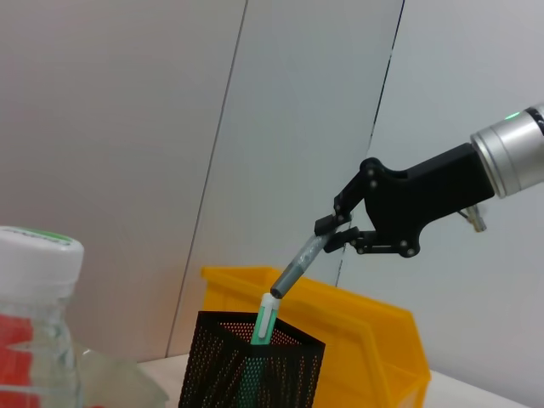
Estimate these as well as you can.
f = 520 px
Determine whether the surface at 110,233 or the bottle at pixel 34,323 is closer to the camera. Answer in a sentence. Weighing the surface at 110,233 against the bottle at pixel 34,323 for camera distance, the nearer is the bottle at pixel 34,323.
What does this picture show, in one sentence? It shows a robotic gripper holding a thin grey object over a black mesh holder, with a yellow bin behind it.
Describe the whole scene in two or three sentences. A black robotic gripper on a silver arm reaches in from the right, holding a slim grey pen-shaped object above a black mesh holder that has a green and white item in it. A yellow bin stands behind the holder, and a clear container with a white lid and red patches is at the left edge. Plain pale panels form the background.
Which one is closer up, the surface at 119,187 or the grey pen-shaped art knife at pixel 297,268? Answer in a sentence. Weighing the surface at 119,187 against the grey pen-shaped art knife at pixel 297,268 for camera distance, the nearer is the grey pen-shaped art knife at pixel 297,268.
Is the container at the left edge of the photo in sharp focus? No, it looks blurry.
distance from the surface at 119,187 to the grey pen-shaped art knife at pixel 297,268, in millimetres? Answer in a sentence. The estimated distance from the grey pen-shaped art knife at pixel 297,268 to the surface at 119,187 is 193 mm.
